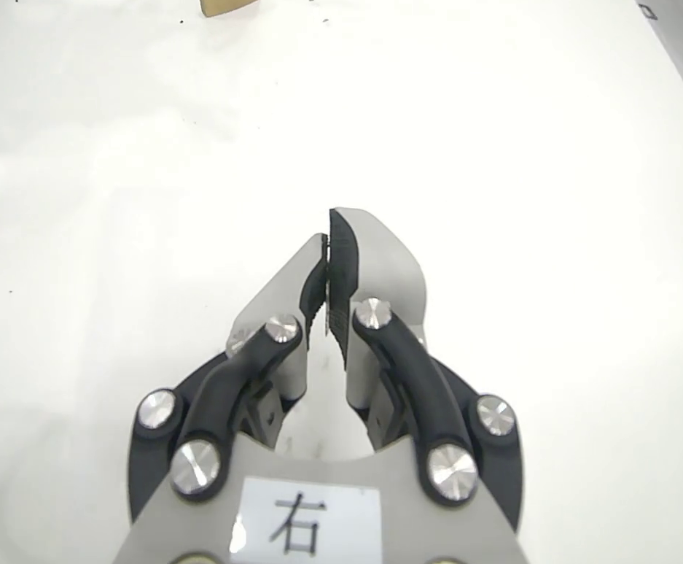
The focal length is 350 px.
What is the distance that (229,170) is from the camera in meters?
0.180

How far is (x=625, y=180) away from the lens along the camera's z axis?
0.788ft

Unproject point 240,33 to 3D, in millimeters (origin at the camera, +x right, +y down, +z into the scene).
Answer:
(-67, -167, 205)

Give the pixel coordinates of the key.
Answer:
(324,281)

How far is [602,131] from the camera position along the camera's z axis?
0.819 ft

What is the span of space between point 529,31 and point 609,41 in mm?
86

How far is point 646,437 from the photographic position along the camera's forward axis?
191mm

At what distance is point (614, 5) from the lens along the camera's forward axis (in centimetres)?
30.6

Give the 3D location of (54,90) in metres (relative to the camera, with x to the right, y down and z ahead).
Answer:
(-0.168, -0.110, 0.168)

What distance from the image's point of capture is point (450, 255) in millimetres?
194

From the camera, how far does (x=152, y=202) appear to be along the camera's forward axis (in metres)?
0.166

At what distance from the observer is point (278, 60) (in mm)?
206

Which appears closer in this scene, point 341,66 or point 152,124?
point 152,124

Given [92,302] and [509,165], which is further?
[509,165]

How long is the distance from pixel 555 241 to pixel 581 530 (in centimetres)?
14.5

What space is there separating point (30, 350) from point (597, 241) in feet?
1.012

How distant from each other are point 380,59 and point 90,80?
18.9 centimetres

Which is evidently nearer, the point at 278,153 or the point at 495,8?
the point at 278,153
